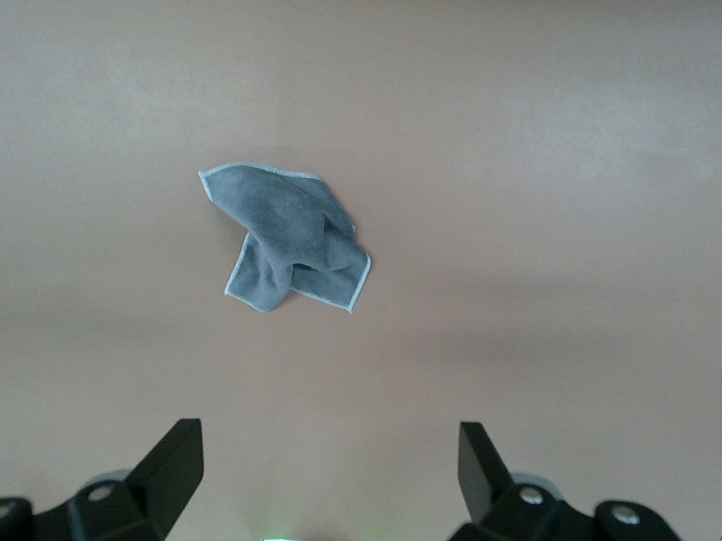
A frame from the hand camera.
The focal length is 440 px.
Along where the gripper points, the separation between its tips and the towel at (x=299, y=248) is 359 mm.
In gripper coordinates, the vertical delta from the gripper's pointing axis to the towel is 47 mm up.
The off-center distance of the towel from the gripper centerline is 61 mm left.
